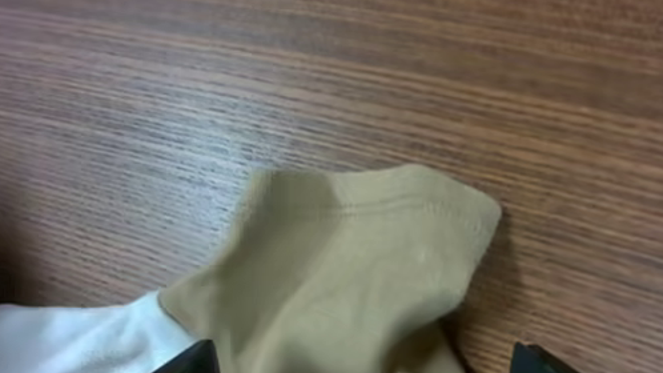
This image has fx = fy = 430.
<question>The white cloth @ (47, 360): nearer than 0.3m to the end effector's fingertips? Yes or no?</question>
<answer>Yes</answer>
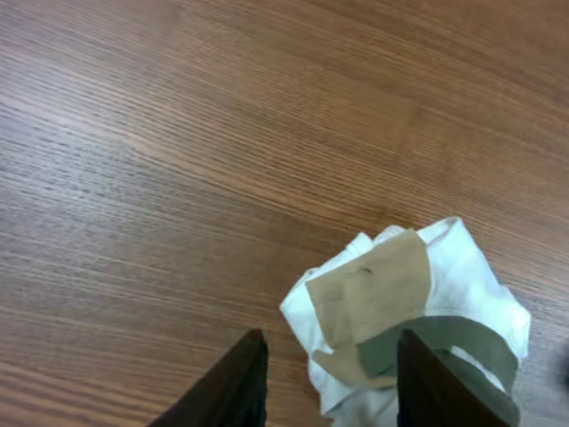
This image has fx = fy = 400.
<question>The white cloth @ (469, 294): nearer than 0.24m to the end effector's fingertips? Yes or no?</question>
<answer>Yes</answer>
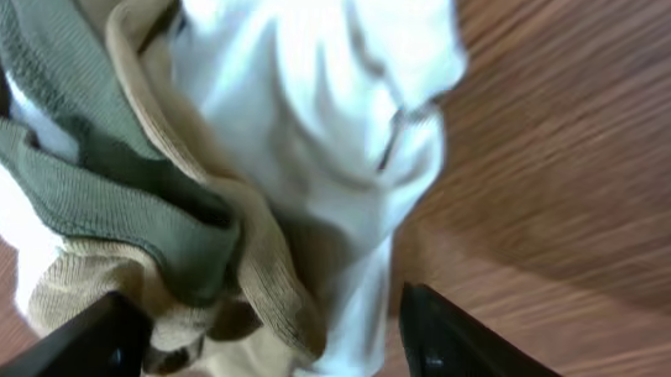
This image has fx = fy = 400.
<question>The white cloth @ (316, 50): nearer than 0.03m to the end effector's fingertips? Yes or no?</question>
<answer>No</answer>
